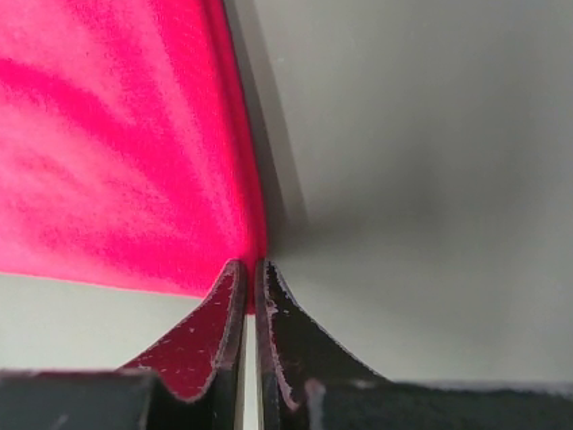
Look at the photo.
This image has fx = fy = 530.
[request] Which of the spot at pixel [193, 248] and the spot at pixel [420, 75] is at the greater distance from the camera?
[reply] Looking at the spot at pixel [193, 248] and the spot at pixel [420, 75], the one further back is the spot at pixel [193, 248].
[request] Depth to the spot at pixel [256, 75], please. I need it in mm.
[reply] The camera is separated from the spot at pixel [256, 75] by 135 millimetres.
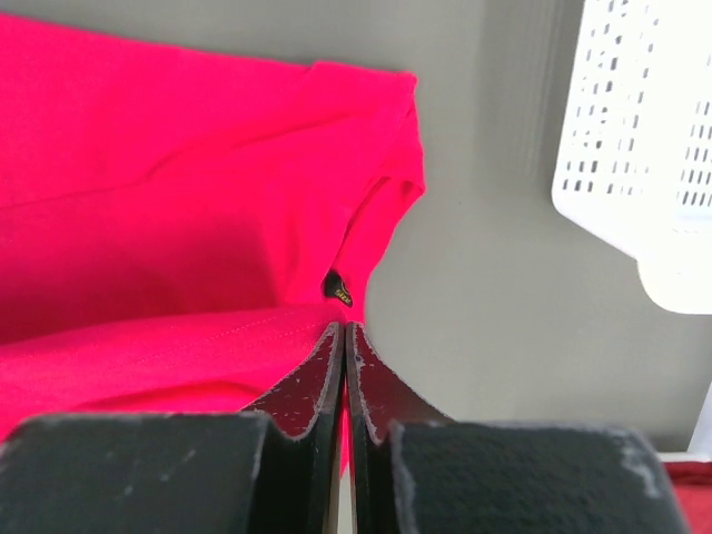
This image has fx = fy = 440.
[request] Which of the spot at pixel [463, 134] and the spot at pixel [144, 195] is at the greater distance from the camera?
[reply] Looking at the spot at pixel [463, 134] and the spot at pixel [144, 195], the one further back is the spot at pixel [463, 134].
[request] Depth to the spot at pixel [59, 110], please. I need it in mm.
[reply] The camera is separated from the spot at pixel [59, 110] by 189 millimetres.
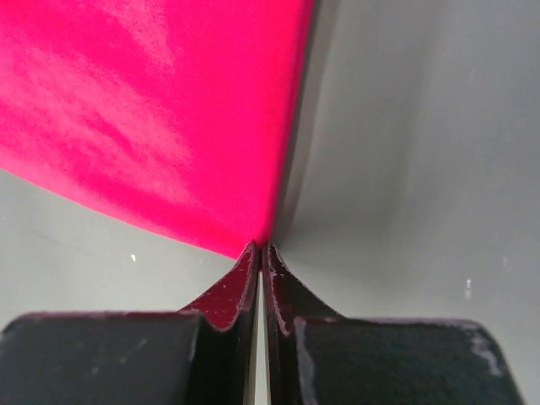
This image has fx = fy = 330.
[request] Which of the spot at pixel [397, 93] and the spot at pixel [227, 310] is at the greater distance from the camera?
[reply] Looking at the spot at pixel [397, 93] and the spot at pixel [227, 310], the one further back is the spot at pixel [397, 93].
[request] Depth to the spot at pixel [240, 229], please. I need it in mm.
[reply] The camera is separated from the spot at pixel [240, 229] by 148 millimetres.
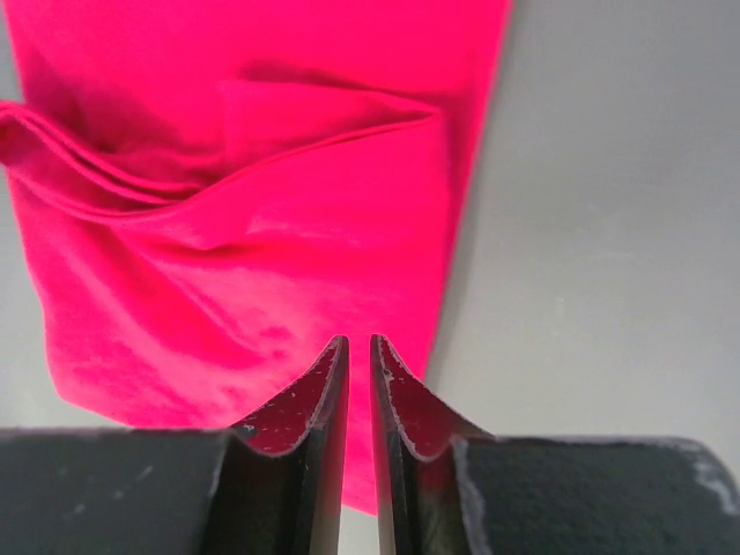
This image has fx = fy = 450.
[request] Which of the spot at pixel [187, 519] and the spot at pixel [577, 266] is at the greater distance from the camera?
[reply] Looking at the spot at pixel [187, 519] and the spot at pixel [577, 266], the one further back is the spot at pixel [577, 266].
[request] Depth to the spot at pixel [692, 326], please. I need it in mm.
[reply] The camera is separated from the spot at pixel [692, 326] by 183 millimetres.
